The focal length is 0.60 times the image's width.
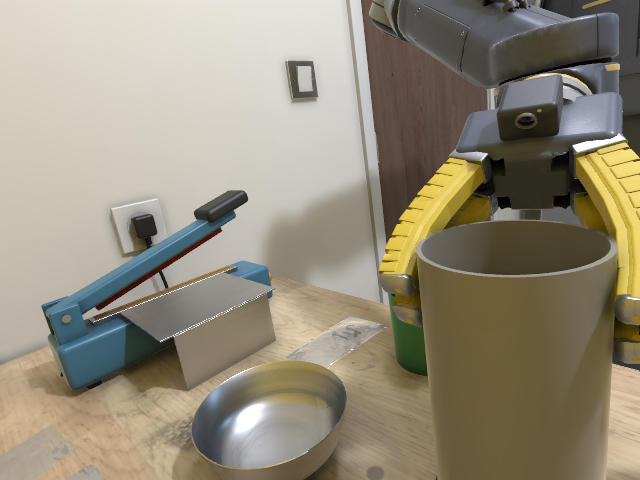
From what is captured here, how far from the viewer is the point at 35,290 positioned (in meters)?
0.613

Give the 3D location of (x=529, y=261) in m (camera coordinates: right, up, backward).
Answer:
(0.125, -0.013, -0.231)

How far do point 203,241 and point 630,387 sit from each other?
542 millimetres

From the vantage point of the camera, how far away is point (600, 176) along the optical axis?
20.0 centimetres

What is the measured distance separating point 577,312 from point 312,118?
2.928 ft

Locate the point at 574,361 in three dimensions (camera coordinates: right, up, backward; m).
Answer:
(0.107, -0.051, -0.163)

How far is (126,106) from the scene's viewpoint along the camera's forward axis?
0.679 meters

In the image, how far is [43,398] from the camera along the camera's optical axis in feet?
1.574

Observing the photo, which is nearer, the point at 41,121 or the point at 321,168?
the point at 41,121

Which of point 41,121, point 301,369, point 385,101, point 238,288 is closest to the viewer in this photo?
point 301,369

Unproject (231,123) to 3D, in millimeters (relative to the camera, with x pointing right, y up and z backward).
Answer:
(-187, 246, -822)

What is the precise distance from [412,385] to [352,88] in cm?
87.2

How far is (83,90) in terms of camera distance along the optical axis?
0.632 m

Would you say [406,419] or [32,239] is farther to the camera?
[32,239]

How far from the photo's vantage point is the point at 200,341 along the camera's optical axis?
455 mm

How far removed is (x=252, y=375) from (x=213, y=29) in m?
0.693

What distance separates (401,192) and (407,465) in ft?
3.404

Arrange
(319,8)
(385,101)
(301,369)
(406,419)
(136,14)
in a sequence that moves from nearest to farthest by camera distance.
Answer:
(406,419) < (301,369) < (136,14) < (319,8) < (385,101)

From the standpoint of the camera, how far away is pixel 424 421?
13.87 inches

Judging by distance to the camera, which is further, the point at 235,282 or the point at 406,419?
the point at 235,282

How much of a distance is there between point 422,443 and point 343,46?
97.8 cm

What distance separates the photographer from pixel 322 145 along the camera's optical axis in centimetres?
100.8

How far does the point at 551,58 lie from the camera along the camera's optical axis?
28.2 cm
